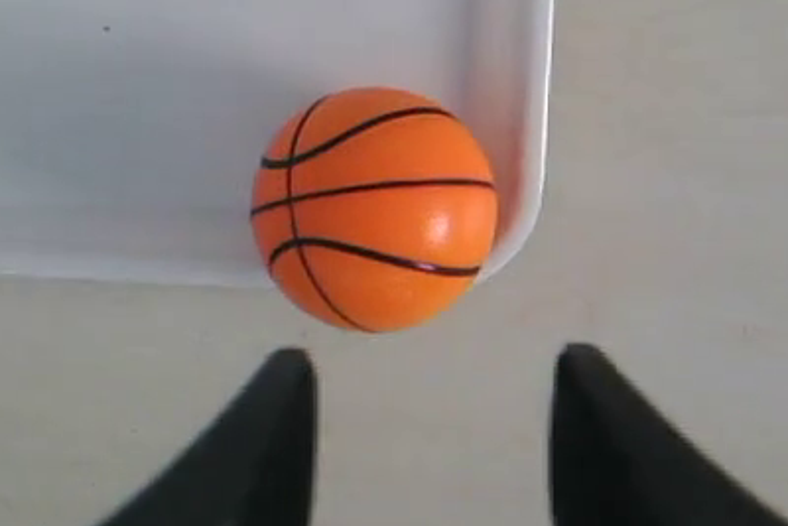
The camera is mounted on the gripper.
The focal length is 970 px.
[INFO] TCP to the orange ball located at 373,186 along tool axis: 10 cm.
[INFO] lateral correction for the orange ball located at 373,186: Left.
